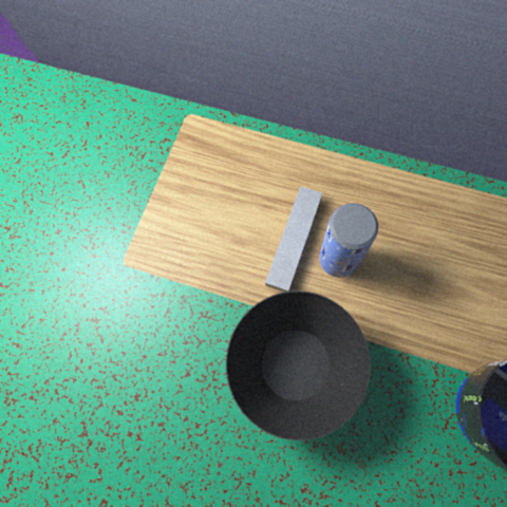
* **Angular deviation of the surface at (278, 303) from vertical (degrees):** 20
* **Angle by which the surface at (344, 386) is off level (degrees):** 66
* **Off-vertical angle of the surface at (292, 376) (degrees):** 90
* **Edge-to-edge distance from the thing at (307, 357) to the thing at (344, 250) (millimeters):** 47
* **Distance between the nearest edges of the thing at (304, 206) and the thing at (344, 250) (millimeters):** 23
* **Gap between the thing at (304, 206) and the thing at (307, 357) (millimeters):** 35
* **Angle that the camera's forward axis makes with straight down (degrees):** 18
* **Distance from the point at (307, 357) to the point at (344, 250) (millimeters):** 161
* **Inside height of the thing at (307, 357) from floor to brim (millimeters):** 82
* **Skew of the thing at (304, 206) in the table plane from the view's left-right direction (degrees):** 70
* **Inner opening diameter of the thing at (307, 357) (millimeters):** 154
